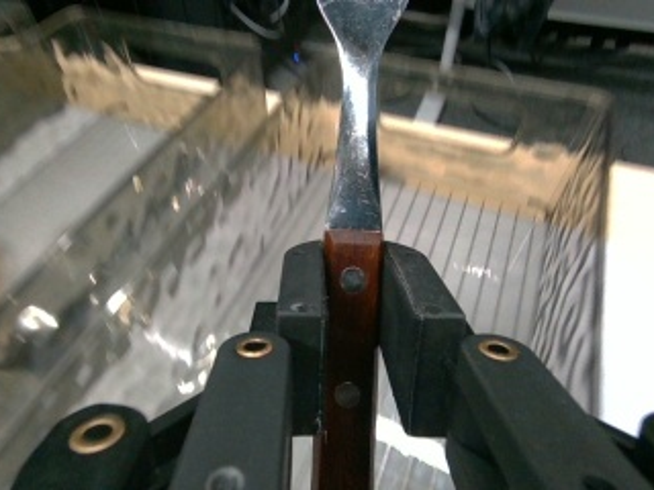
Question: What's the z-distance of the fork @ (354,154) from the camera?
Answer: 4.0 in

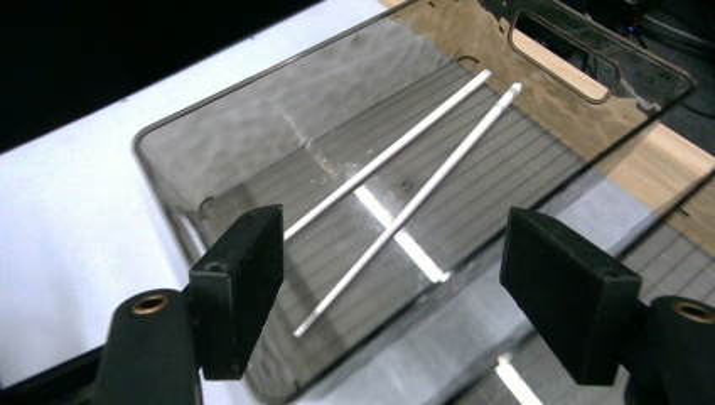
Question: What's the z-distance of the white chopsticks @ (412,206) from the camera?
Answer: 9.7 in

